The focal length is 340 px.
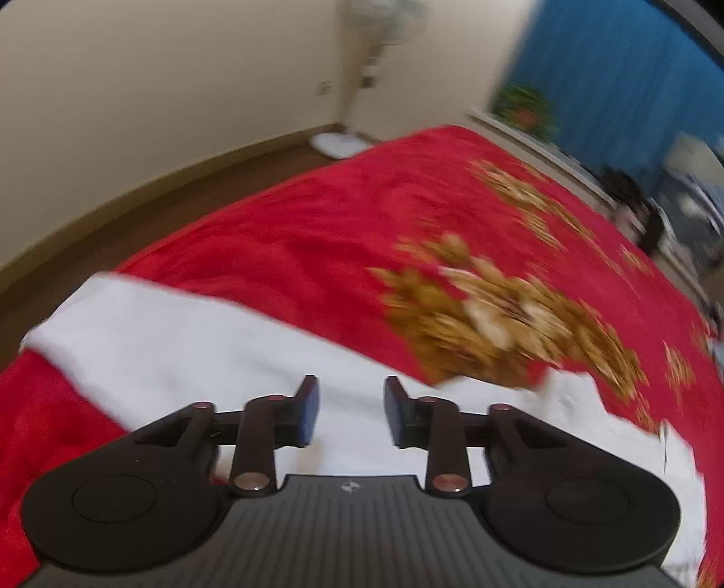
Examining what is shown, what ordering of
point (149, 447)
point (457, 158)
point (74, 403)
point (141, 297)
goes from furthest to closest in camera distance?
point (457, 158) > point (141, 297) > point (74, 403) > point (149, 447)

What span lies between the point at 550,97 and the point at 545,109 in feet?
0.90

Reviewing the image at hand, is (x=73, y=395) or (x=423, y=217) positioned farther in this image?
(x=423, y=217)

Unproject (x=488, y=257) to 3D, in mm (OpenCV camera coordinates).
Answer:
(209, -69, 488)

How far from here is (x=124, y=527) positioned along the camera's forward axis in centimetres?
3.9

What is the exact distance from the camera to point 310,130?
1.71 meters

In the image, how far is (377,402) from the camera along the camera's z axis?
0.810 feet

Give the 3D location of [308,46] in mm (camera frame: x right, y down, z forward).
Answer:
(-217, -1245, 1284)

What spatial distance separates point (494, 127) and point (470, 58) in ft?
1.38

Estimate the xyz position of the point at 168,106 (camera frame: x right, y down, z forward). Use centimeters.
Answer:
(-67.3, -71.4, 93.9)

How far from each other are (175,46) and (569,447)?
134.2 cm

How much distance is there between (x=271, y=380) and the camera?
236 millimetres

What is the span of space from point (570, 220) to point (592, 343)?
58.3cm

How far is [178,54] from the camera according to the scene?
2.689 ft

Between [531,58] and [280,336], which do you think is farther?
[531,58]

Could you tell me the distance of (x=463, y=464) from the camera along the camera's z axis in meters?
0.07

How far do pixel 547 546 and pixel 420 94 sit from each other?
200.0cm

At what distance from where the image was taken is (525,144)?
1.54m

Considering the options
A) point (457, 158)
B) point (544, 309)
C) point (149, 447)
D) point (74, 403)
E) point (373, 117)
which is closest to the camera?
point (149, 447)

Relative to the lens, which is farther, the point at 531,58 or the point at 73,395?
the point at 531,58

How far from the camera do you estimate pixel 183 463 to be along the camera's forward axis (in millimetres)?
61

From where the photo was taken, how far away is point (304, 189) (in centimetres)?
45.3

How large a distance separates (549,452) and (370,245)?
348mm
